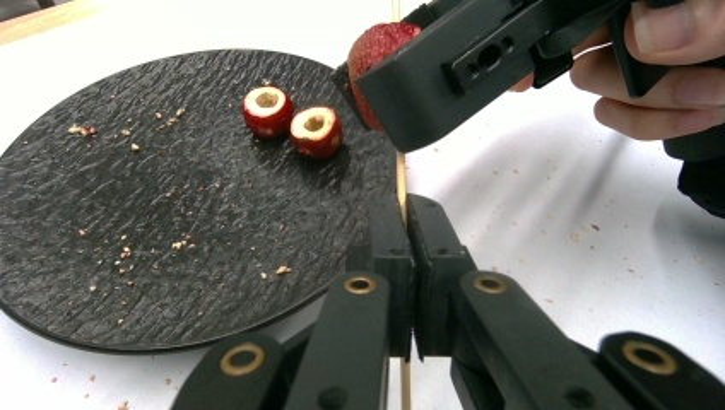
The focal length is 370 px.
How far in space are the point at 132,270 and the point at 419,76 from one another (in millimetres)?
151

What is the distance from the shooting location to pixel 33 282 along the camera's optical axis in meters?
0.15

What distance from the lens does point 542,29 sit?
0.335 ft

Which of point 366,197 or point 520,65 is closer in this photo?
point 520,65

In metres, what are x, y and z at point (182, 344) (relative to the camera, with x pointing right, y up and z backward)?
(-0.068, -0.052, -0.138)

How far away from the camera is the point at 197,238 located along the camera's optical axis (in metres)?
0.18

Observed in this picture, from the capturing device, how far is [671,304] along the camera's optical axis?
0.18 meters

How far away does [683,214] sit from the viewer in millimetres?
214

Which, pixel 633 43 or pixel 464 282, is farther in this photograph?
pixel 633 43

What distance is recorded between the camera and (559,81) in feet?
0.96

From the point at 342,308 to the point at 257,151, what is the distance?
174 mm

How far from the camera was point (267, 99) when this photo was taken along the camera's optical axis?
225 mm

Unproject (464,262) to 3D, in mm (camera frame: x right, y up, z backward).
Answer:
(21, -12, -77)

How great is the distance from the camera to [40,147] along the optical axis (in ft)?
0.66

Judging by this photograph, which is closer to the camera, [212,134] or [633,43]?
[633,43]

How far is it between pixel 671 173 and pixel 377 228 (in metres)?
0.24

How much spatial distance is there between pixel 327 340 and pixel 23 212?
19.7 centimetres
